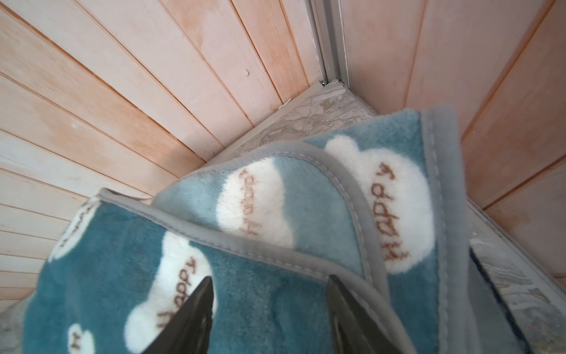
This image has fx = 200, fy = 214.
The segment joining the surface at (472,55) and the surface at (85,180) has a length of 51.4 cm.
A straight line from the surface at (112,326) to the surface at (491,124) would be 32.1 cm long.
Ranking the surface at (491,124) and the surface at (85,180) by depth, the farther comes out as the surface at (85,180).
